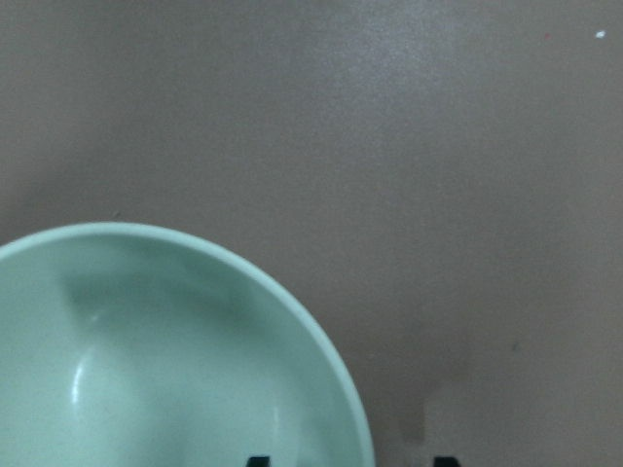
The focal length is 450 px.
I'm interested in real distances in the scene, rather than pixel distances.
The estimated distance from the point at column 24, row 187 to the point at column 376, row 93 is 5 in.
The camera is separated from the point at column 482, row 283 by 7 in.
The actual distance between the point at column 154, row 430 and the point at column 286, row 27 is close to 6 in.
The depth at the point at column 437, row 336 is 7 in.
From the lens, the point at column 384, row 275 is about 7 in away.
